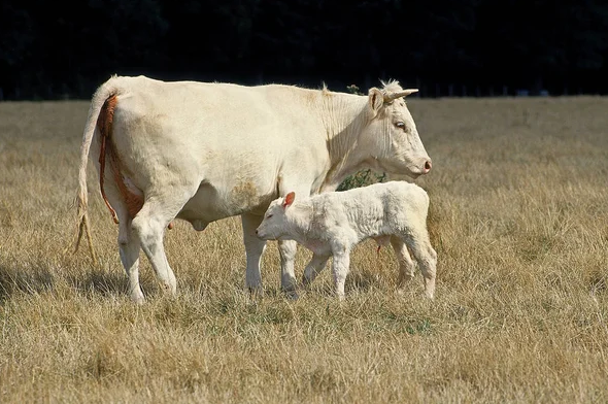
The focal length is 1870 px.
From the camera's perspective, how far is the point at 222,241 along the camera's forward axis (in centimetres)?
1717

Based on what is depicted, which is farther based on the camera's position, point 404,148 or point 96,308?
point 404,148

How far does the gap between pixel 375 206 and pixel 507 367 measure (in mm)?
3845

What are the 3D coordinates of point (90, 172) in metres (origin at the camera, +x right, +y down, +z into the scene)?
(-3.28, -0.45, 28.72)

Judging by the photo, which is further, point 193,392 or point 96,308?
point 96,308

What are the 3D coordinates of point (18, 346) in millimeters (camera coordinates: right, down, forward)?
(-1684, 852, 11016)

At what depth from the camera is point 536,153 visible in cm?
3425

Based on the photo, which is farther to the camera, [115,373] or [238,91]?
[238,91]

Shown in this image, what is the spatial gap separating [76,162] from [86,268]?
16.2 metres

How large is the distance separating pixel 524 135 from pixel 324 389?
33.7 m

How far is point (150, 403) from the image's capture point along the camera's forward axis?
9.14m

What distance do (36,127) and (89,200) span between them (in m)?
26.0

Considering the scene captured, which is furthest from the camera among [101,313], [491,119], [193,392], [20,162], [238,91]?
[491,119]

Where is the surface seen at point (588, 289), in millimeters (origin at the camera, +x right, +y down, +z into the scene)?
(2146, 656, 14094)

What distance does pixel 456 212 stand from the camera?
63.1 ft

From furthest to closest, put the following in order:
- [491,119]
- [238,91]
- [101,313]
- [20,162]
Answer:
[491,119] > [20,162] > [238,91] > [101,313]

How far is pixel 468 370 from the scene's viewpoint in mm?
10102

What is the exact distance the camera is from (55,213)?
20141 mm

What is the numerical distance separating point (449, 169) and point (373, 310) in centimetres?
1716

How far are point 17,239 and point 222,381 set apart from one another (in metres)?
7.37

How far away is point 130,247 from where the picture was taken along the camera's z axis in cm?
1379

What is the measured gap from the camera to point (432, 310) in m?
12.6

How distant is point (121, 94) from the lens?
43.8ft
